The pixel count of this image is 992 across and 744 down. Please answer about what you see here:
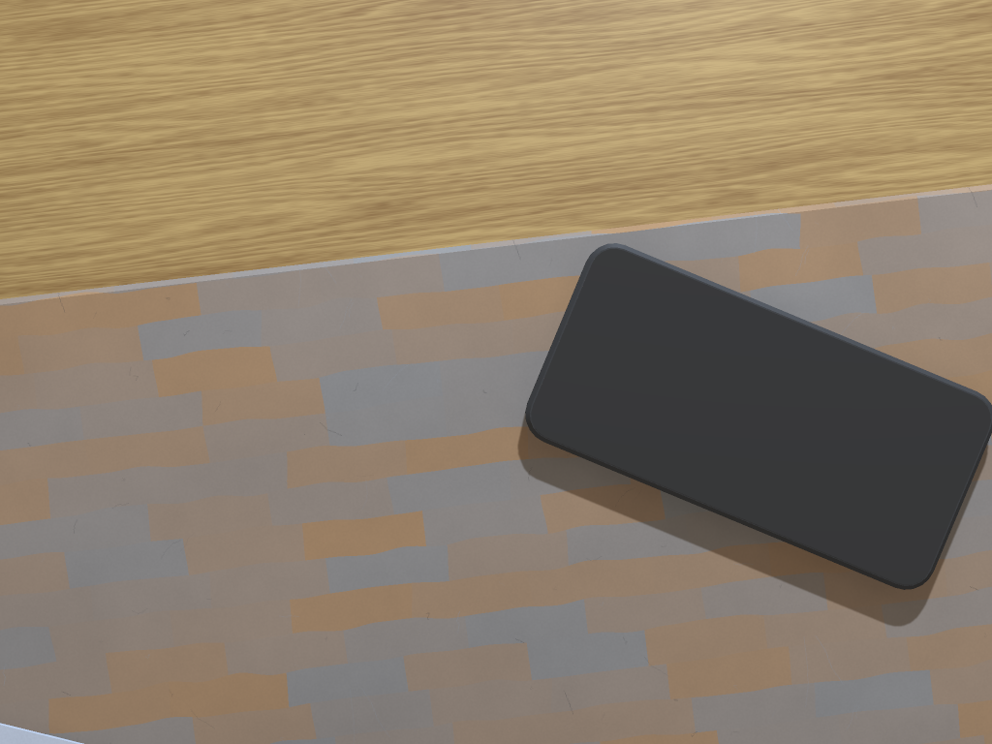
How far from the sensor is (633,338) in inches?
24.41

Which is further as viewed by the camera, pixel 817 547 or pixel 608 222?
pixel 608 222

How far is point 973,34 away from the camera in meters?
1.435

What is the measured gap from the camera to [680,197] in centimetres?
143.8

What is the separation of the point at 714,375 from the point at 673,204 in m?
0.832

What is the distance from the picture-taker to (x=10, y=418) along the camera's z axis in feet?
2.063

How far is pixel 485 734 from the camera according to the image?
0.631m

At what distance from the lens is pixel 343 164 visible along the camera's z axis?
1.438 meters

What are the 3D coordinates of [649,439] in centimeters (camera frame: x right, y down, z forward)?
(5.4, 2.3, 62.1)

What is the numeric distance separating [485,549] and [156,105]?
2.939 ft

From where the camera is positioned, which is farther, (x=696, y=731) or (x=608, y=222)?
(x=608, y=222)

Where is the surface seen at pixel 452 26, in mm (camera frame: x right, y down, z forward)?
(-35, -279, 1436)

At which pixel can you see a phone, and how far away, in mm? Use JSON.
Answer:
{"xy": [759, 416], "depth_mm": 620}

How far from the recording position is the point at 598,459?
62.1cm

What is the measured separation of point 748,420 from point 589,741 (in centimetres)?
12.7

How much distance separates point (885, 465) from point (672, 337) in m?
0.087

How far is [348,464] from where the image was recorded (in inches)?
24.77
